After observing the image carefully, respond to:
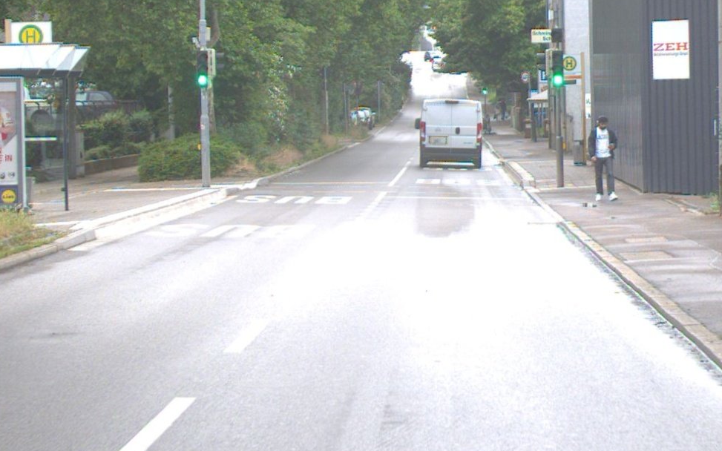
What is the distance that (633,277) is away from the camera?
25707mm

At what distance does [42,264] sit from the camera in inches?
1117

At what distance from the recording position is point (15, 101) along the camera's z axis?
39.4 metres

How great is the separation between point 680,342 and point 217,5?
50346mm

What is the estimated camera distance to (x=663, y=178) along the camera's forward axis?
179 feet

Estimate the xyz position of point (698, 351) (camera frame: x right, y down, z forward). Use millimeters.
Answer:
(2321, 861, 17422)

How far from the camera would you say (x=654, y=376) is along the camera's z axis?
51.7ft

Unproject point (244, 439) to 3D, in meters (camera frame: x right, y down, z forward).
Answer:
(-0.58, 1.06, 12.77)

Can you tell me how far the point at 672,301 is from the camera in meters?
21.9

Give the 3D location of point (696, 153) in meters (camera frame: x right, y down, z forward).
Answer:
(7.01, -1.49, 52.93)

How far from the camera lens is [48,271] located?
2656 cm

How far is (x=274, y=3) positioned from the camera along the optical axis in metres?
75.3

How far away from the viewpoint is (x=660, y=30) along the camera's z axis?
53.7 m
